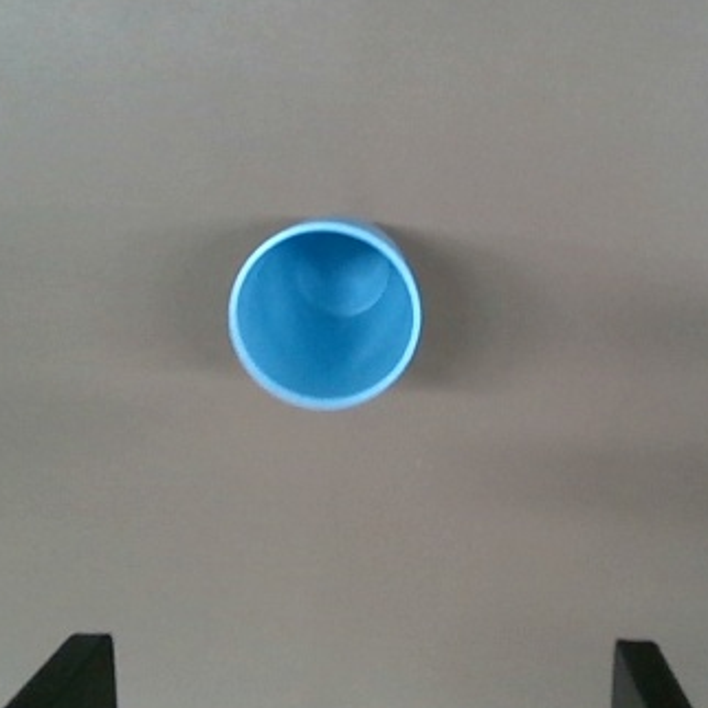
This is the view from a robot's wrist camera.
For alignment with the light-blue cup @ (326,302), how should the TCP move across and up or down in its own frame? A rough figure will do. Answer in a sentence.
The in-plane displacement from the gripper axis to the light-blue cup @ (326,302) amounts to 4cm left and 5cm up.
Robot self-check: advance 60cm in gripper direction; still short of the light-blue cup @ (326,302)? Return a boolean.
False
